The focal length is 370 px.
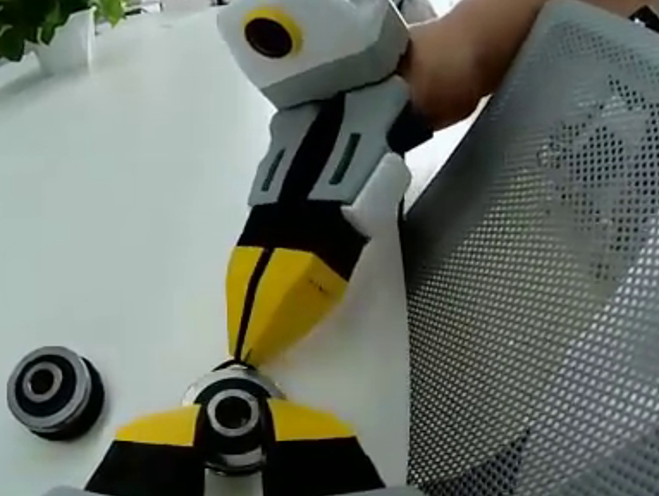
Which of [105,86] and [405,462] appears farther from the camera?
[105,86]

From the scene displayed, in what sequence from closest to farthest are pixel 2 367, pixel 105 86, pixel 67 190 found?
pixel 2 367, pixel 67 190, pixel 105 86

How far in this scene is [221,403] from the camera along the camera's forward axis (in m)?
0.120

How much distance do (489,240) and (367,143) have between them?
0.095 meters

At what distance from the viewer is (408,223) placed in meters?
0.248

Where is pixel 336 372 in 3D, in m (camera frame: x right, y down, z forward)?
(0.005, 0.056, 0.158)

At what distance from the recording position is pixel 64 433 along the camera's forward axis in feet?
0.340

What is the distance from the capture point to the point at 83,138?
0.307 metres

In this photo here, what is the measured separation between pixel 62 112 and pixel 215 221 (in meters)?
0.358

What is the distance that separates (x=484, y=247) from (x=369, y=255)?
0.069 m

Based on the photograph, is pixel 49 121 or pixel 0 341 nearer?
pixel 0 341

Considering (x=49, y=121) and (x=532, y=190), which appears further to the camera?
(x=49, y=121)

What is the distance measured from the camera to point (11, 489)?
0.082 meters

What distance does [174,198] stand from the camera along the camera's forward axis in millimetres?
238

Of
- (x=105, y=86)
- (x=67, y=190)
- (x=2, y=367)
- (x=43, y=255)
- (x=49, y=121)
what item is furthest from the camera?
(x=105, y=86)

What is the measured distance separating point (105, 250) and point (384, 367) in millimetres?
174

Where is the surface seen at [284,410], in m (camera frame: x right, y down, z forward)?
(-0.012, 0.049, 0.102)

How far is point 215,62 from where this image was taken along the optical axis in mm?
524

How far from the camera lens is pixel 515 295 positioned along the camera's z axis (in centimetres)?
16.2

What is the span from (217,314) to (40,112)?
471 mm

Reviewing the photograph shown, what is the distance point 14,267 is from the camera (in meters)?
0.171

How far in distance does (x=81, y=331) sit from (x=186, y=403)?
7.9 cm

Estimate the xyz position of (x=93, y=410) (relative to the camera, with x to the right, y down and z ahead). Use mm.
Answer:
(-93, 69, 116)
